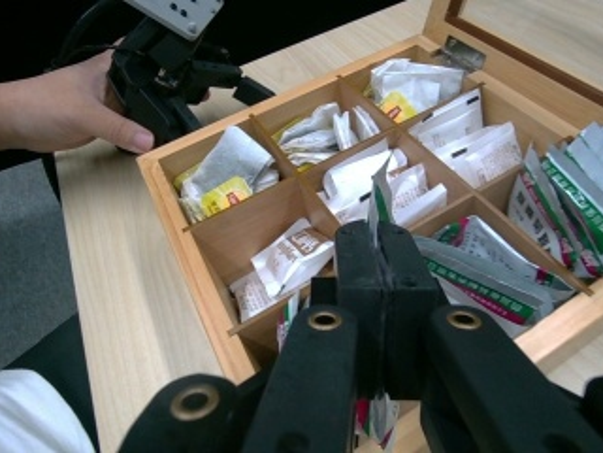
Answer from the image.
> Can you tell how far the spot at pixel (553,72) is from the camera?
about 23.6 centimeters
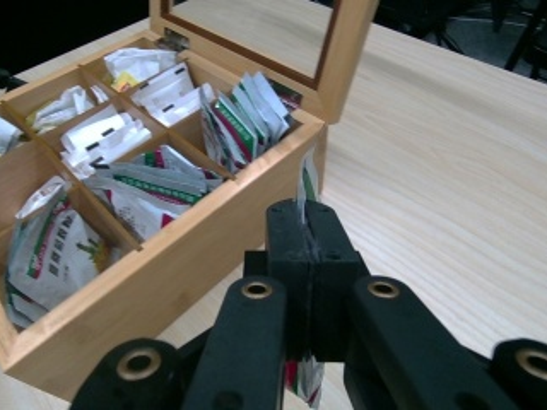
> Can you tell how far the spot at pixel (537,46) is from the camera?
about 88.5 centimeters
